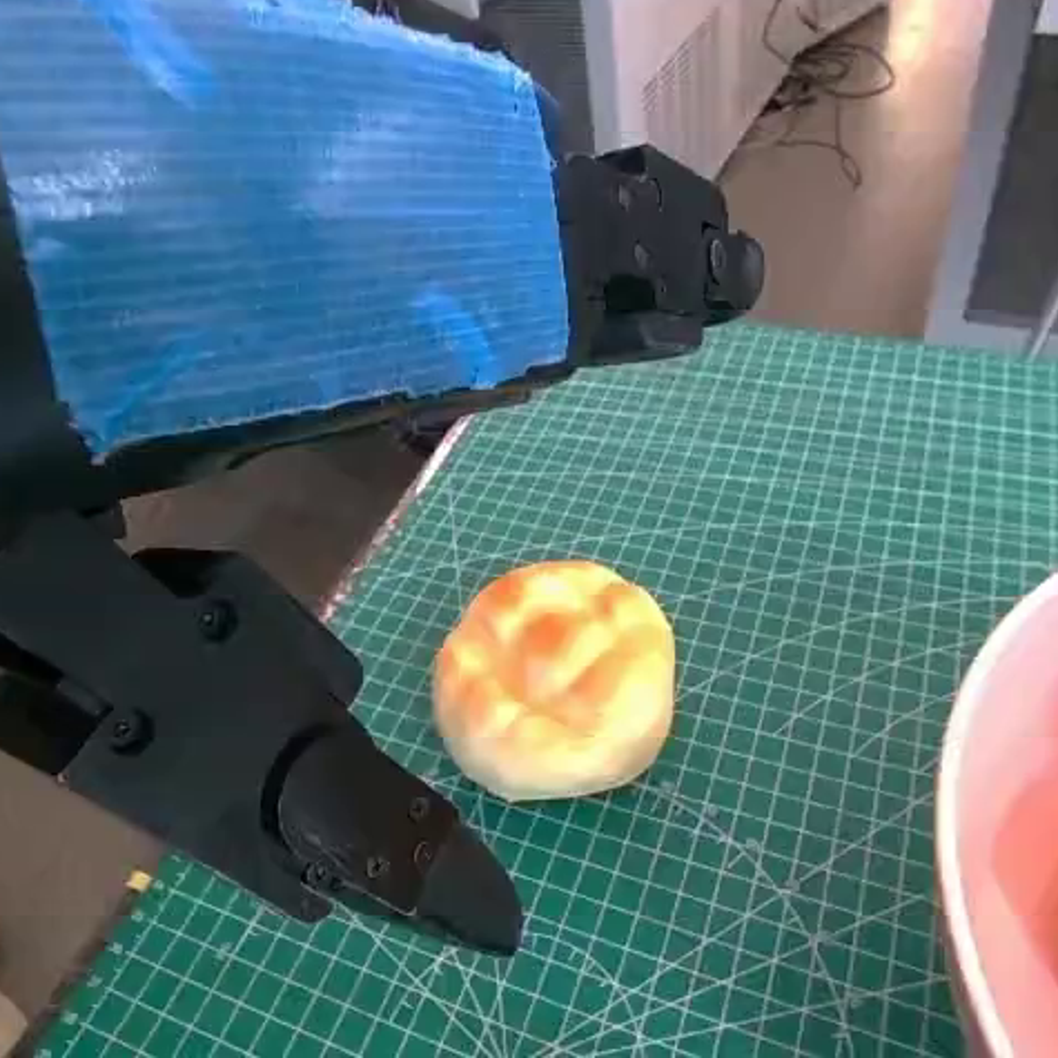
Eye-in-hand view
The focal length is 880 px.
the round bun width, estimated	7.5 cm
